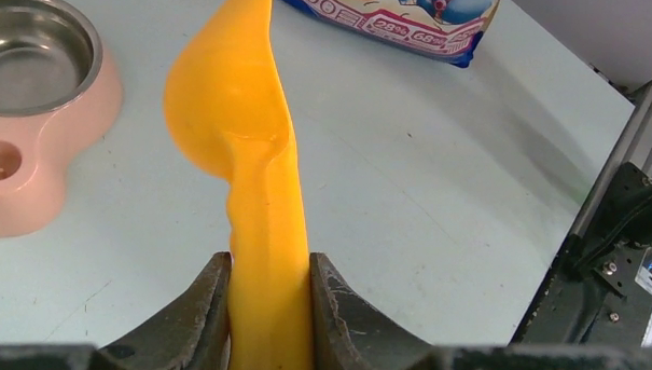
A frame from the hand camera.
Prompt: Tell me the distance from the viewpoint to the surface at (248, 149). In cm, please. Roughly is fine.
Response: 15 cm

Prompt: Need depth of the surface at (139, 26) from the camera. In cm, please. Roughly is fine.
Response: 49 cm

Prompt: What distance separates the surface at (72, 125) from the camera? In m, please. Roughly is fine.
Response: 0.37 m

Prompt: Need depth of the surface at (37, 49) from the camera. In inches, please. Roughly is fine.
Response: 16 in

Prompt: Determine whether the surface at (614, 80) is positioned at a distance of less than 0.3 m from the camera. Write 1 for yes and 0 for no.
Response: 0

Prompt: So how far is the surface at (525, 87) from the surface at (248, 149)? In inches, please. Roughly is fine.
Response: 24 in

